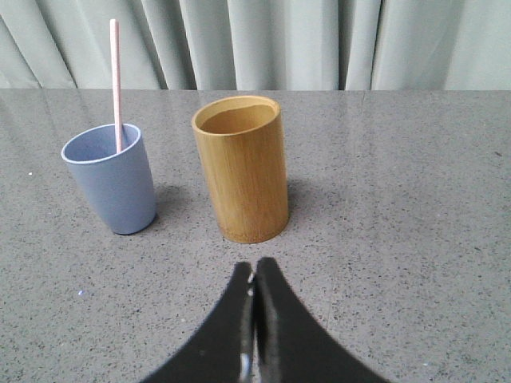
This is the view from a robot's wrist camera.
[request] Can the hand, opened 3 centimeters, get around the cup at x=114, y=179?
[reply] No.
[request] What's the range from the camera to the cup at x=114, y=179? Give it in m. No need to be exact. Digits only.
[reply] 0.38
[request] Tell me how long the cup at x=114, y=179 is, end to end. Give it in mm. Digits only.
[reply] 120
